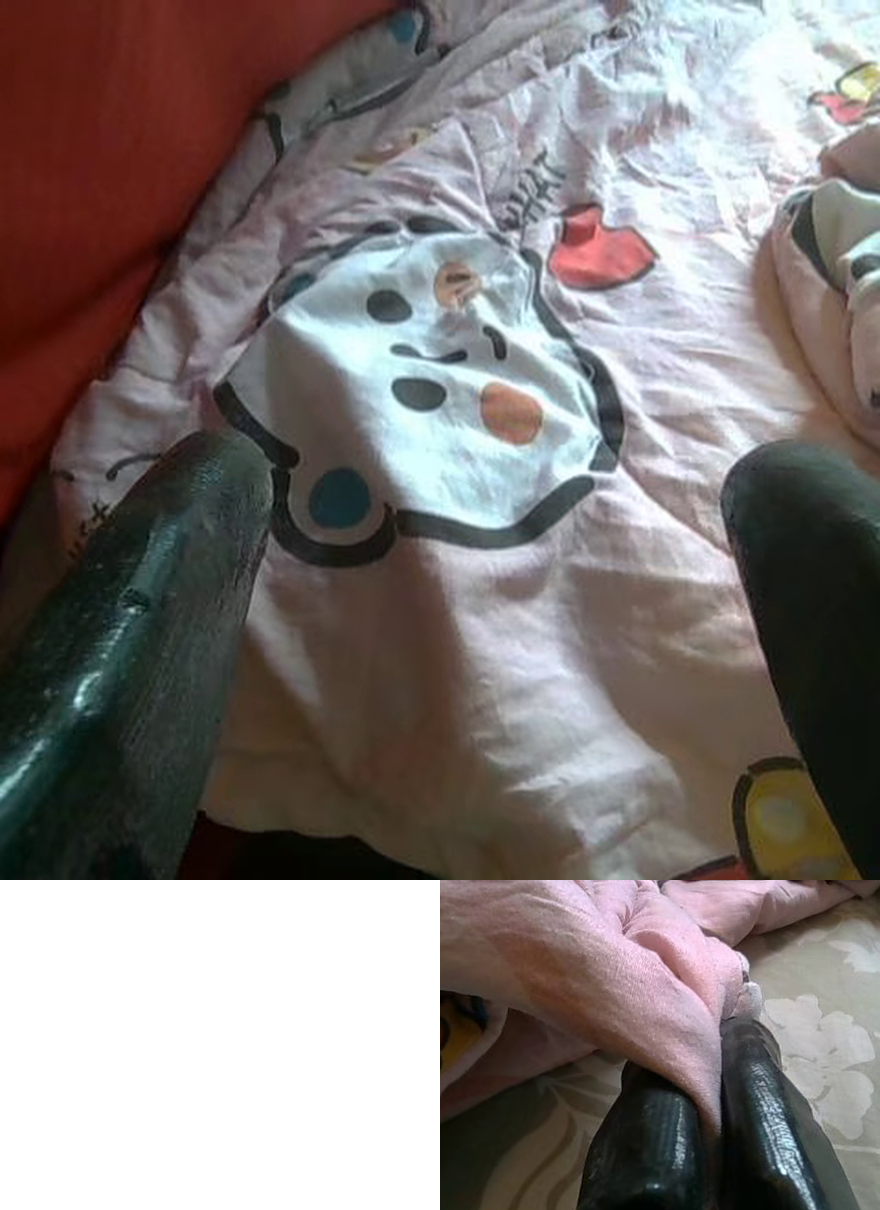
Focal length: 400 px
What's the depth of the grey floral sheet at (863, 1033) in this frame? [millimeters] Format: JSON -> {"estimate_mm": 251}
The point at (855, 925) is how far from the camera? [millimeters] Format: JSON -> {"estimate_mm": 323}
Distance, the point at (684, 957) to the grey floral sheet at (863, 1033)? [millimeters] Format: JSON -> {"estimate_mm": 213}
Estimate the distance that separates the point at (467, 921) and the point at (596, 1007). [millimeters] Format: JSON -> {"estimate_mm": 34}
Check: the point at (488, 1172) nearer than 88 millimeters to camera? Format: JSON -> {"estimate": false}
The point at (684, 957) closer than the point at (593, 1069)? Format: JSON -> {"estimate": true}
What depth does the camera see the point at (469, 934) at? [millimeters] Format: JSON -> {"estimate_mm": 75}
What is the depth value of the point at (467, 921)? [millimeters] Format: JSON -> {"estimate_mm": 77}
